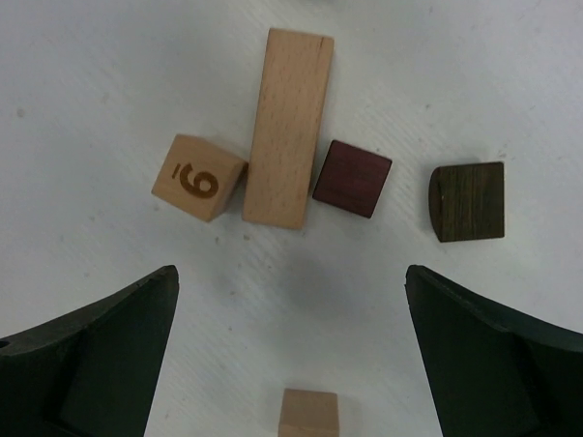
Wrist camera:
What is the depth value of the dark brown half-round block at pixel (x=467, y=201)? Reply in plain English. 167 mm.
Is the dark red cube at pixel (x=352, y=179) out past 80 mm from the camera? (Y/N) Y
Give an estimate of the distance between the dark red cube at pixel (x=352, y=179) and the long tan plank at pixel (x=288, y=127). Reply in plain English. Roughly 37 mm.
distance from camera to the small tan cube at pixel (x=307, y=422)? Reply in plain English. The small tan cube at pixel (x=307, y=422) sits about 183 mm away.
